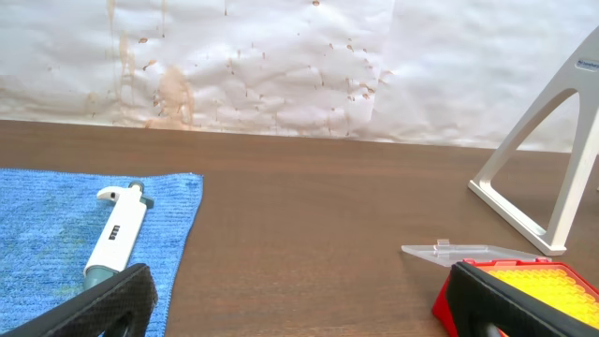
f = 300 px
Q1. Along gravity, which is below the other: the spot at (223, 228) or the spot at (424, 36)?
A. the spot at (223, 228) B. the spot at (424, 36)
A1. A

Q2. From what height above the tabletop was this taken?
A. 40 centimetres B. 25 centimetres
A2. B

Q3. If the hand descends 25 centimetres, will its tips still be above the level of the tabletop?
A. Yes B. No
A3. B

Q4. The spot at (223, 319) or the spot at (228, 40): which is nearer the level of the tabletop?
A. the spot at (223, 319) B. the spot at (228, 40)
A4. A

